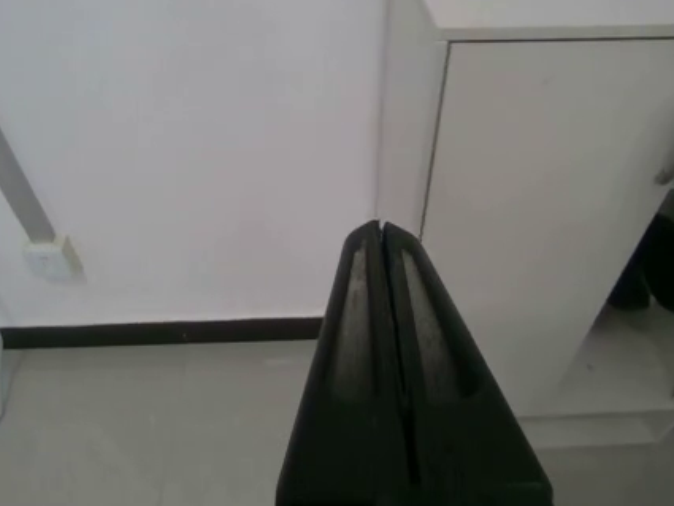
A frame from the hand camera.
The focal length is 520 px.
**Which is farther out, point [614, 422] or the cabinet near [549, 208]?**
point [614, 422]

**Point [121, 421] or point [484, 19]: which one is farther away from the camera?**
point [121, 421]

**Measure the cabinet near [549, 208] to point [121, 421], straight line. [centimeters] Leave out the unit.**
81.0

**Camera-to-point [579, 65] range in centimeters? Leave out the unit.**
37.5

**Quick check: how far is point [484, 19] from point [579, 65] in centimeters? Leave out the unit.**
8.0

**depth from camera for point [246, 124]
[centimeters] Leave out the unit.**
70.2

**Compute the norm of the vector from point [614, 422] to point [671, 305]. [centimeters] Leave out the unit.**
31.7

